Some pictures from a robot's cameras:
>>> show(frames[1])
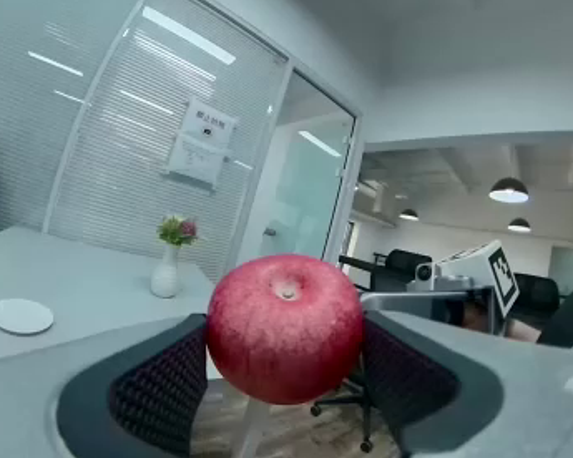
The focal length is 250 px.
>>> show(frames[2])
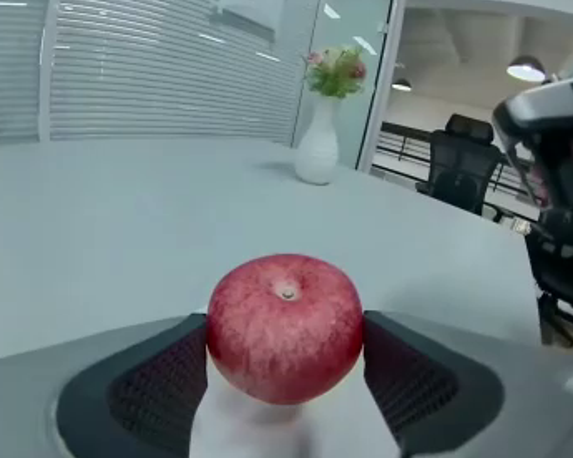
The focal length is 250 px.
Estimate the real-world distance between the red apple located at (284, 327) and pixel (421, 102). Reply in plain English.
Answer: approx 5.8 metres
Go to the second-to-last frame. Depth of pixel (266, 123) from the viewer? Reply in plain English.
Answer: Looks like 1.7 metres.
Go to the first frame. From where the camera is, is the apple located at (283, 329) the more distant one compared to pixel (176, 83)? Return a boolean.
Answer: False
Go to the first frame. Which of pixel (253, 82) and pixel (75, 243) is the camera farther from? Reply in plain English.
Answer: Pixel (253, 82).
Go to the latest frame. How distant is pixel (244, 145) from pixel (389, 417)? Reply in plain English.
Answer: I get 0.9 metres.
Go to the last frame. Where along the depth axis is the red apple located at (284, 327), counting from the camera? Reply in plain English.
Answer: The camera is 0.1 metres from the red apple located at (284, 327).
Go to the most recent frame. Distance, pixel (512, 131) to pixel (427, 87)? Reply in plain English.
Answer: 5.6 metres
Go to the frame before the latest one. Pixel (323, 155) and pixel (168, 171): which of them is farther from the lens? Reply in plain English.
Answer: Pixel (323, 155).
